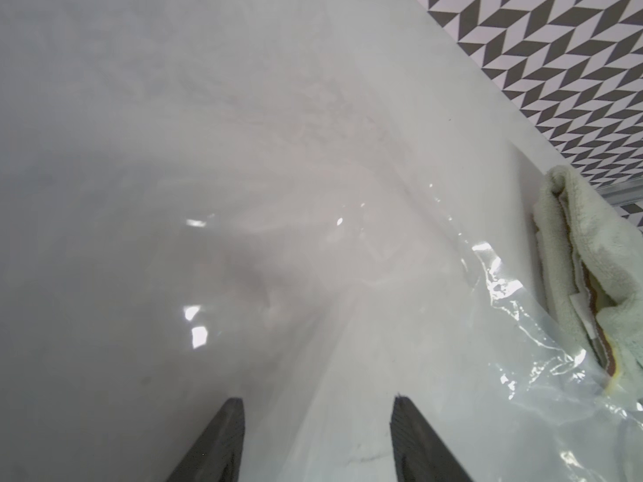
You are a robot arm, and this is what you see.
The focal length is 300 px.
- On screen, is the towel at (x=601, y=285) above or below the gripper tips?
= above
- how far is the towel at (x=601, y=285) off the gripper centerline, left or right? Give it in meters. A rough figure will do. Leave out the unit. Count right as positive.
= 0.26
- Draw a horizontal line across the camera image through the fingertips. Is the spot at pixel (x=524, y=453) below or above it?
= below
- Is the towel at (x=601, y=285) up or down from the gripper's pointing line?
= down
